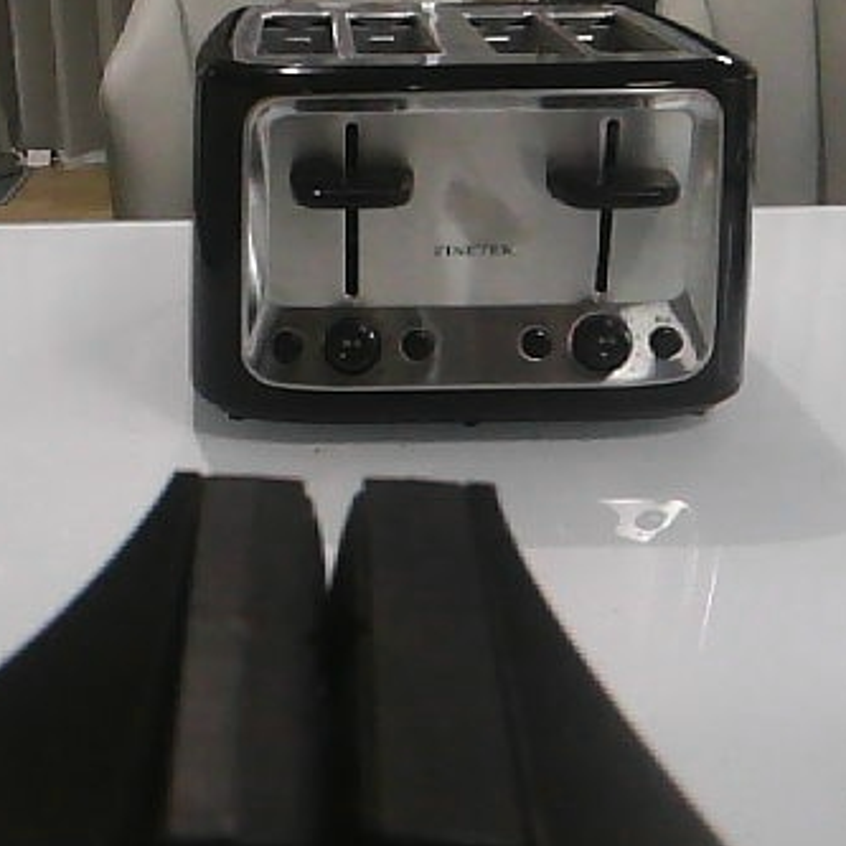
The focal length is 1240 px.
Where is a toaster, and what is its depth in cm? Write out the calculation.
Pixel: (471, 212)
Endpoints: (194, 212), (748, 212)
Span in pixels = 748 - 194 = 554 px
Real span ≈ 25.3 cm
Distance = focal length · real span / span in pixels = 1240 · 25.3 / 554 = 56.6 cm
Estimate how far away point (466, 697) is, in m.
0.084
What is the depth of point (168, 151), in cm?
139.0
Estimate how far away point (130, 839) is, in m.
0.067
